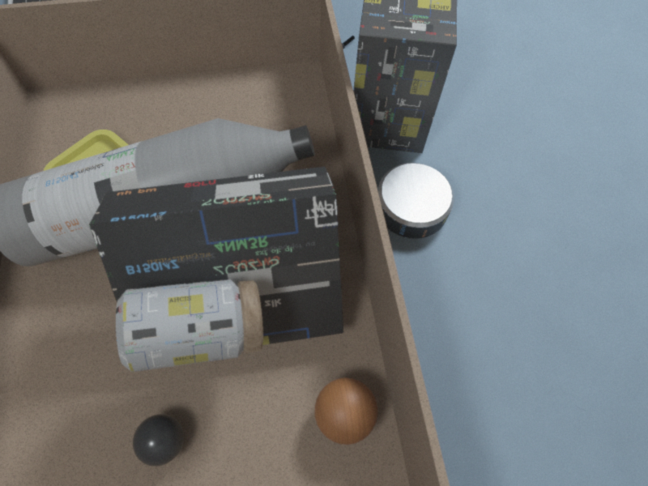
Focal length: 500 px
> Estimate the distance from the camera to the bottle at 77,189.
Approx. 46cm
> Compare the depth of point 42,34 and the box at 233,244. Which is farther?
Point 42,34
> What's the depth to the ball at 158,440?
Approx. 42cm
